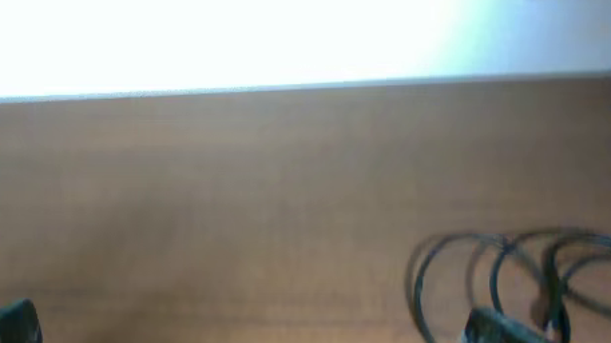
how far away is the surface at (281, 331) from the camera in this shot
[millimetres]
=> About 380 mm.
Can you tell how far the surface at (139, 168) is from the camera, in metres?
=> About 0.539 m.
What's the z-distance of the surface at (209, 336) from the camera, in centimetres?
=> About 37.4 cm.
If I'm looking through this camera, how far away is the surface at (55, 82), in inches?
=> About 26.2 in.
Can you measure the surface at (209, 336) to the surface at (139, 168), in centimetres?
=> About 25.7 cm.
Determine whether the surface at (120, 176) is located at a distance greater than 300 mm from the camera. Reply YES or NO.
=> YES.
